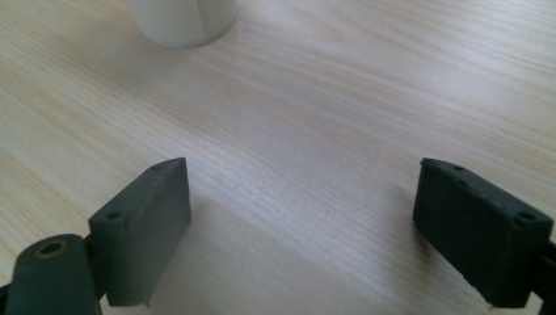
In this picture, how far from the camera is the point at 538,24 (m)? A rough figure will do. Estimated at 0.16 metres.
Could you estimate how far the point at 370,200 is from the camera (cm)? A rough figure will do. It's about 11 centimetres away.
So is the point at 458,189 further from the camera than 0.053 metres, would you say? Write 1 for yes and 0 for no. 1
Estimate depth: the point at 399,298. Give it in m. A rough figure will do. It's about 0.09 metres away.
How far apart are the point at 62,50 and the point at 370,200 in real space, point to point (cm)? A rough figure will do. Around 17 centimetres.
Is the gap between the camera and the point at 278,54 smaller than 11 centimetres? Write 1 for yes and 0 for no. 0
